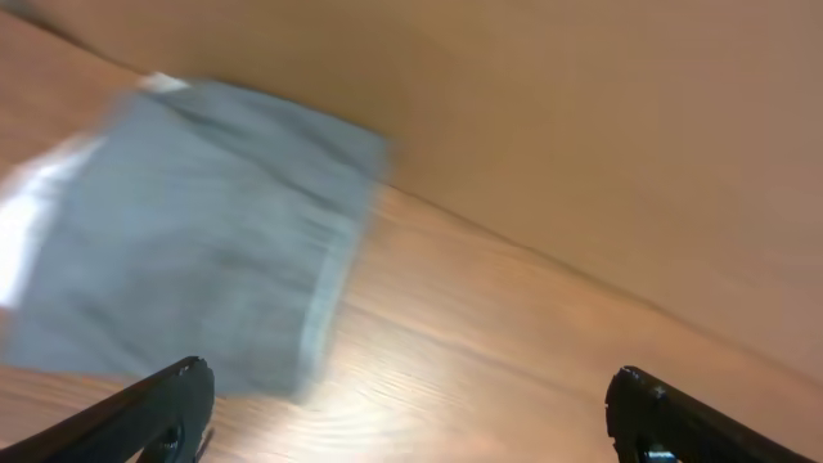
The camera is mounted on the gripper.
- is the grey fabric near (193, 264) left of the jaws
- yes
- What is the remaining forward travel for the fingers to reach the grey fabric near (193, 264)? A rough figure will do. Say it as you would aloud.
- two hundred fifty-one millimetres
